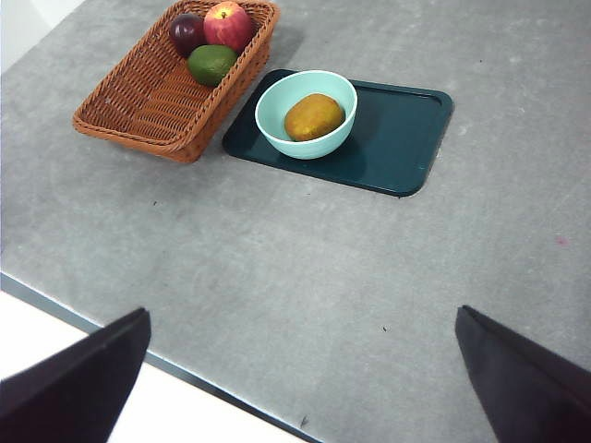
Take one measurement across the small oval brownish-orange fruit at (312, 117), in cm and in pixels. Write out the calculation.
True span: about 6.8 cm
Opposite edges: (289, 135), (335, 101)
Span in pixels = sqrt((335 - 289)^2 + (135 - 101)^2) = 57 px
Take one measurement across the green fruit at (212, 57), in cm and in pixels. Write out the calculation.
True span: about 6.1 cm
Opposite edges: (195, 80), (223, 45)
Span in pixels = sqrt((223 - 195)^2 + (80 - 45)^2) = 45 px
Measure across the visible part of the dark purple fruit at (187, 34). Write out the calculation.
True span: about 5.0 cm
Opposite edges: (170, 37), (202, 32)
Span in pixels = sqrt((202 - 170)^2 + (37 - 32)^2) = 32 px
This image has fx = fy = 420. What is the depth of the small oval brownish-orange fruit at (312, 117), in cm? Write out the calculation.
Distance from the camera = focal length * true span / span in pixels = 420 * 6.8 / 57 = 50.1 cm
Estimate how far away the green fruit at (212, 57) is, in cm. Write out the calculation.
Distance from the camera = focal length * true span / span in pixels = 420 * 6.1 / 45 = 56.9 cm
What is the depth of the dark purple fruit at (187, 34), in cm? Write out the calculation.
Distance from the camera = focal length * true span / span in pixels = 420 * 5.0 / 32 = 65.6 cm
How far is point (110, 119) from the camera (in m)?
0.587
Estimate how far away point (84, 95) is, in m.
0.679
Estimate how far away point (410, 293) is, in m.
0.400
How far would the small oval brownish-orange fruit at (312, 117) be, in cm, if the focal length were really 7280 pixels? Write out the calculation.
Distance from the camera = focal length * true span / span in pixels = 7280 * 6.8 / 57 = 868.5 cm
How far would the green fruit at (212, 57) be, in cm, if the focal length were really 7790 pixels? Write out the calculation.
Distance from the camera = focal length * true span / span in pixels = 7790 * 6.1 / 45 = 1056.0 cm
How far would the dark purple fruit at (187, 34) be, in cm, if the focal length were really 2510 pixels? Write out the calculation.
Distance from the camera = focal length * true span / span in pixels = 2510 * 5.0 / 32 = 392.2 cm
